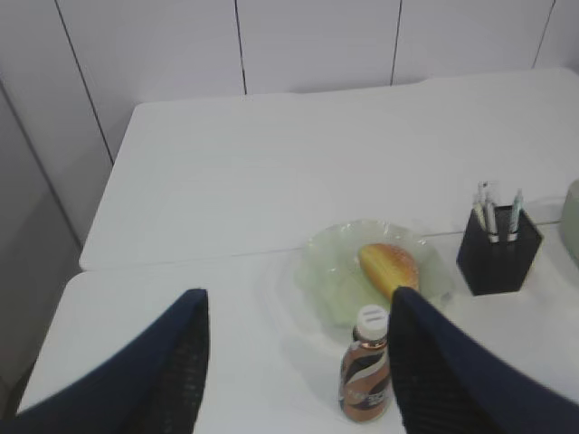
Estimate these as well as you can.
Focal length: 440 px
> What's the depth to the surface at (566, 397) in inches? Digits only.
21.0
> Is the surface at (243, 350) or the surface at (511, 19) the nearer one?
surface at (243, 350)
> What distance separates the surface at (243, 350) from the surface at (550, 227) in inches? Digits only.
21.7
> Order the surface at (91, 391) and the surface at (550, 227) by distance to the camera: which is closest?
surface at (91, 391)
